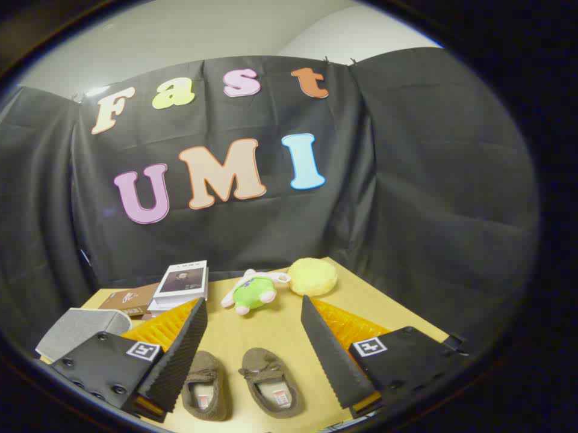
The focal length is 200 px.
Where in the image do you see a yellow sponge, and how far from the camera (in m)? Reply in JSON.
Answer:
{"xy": [313, 276], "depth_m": 0.570}

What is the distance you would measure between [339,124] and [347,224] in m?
0.60

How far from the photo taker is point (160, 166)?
2.477 ft

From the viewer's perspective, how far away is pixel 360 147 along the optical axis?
3.113 ft

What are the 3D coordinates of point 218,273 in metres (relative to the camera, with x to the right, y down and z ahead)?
(-0.339, 0.323, 0.890)

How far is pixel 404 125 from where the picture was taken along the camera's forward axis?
706mm

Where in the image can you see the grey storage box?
(74,331)

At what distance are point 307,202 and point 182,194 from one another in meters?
0.59

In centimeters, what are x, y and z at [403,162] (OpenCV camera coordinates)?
(54.4, -28.9, 77.7)

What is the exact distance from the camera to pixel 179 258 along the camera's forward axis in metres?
0.84

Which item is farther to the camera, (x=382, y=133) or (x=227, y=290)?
(x=382, y=133)

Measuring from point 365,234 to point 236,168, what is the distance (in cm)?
76.1

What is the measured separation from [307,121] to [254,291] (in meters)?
0.92

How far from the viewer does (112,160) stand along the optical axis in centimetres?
65.5

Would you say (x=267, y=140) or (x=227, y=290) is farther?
(x=267, y=140)

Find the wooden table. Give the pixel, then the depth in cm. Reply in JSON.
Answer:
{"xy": [257, 331], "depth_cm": 44.3}

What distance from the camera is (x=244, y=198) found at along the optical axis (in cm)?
88.5

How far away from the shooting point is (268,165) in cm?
89.5

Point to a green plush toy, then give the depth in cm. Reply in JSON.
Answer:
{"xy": [252, 293], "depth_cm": 50.6}

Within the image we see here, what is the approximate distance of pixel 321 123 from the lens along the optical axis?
92.2 cm
